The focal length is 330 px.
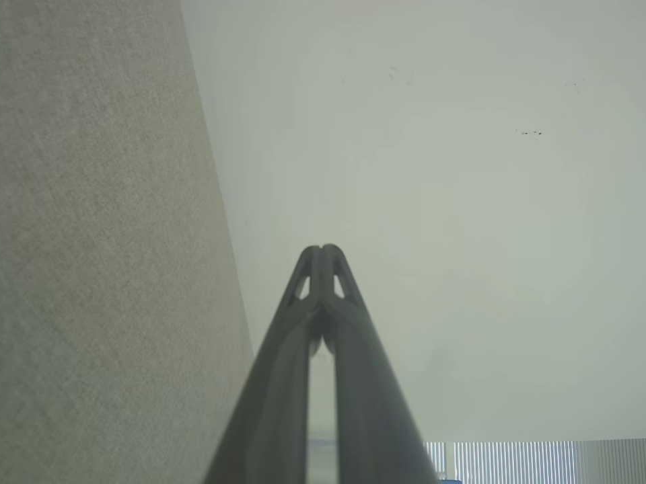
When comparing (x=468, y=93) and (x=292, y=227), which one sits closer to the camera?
(x=468, y=93)

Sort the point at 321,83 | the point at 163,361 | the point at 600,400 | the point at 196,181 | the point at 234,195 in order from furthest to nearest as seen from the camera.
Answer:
the point at 600,400, the point at 234,195, the point at 321,83, the point at 196,181, the point at 163,361

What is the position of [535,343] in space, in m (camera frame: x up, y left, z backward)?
(-0.278, -0.583, -0.885)

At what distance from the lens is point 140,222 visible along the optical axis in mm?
234

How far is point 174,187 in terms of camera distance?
27.9 cm

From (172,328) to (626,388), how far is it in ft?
3.852

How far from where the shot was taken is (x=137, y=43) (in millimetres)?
227

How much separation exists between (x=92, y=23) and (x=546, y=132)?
64.7 centimetres

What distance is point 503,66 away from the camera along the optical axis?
1.627ft

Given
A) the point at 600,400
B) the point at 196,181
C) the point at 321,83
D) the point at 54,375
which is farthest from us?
the point at 600,400

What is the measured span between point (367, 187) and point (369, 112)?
139mm

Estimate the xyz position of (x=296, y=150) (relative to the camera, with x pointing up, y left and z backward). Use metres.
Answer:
(0.164, 0.049, -0.588)

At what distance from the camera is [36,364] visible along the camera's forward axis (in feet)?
0.516

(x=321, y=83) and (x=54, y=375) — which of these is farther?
(x=321, y=83)

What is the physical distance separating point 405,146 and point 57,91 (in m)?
0.510

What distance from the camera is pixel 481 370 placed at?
0.949 m

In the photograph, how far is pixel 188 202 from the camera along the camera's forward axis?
1.000ft

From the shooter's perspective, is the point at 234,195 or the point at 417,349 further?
the point at 417,349

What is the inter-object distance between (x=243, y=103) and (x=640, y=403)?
1.283 meters

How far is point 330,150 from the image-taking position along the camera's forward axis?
0.586 m

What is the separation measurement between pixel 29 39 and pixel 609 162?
0.803 metres

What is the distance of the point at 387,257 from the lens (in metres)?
0.725

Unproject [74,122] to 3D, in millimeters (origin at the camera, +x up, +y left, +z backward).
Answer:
(64, 133, -173)
